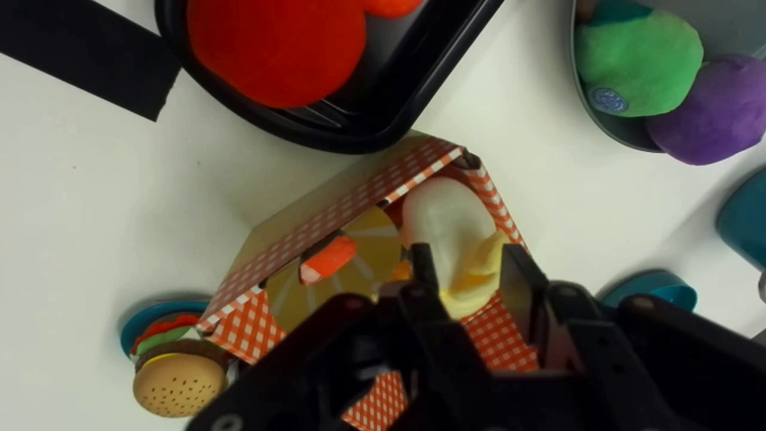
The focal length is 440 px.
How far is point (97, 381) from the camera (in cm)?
38.7
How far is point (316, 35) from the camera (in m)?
0.19
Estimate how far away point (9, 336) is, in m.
0.34
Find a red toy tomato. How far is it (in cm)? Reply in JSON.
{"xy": [280, 46], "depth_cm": 18.4}
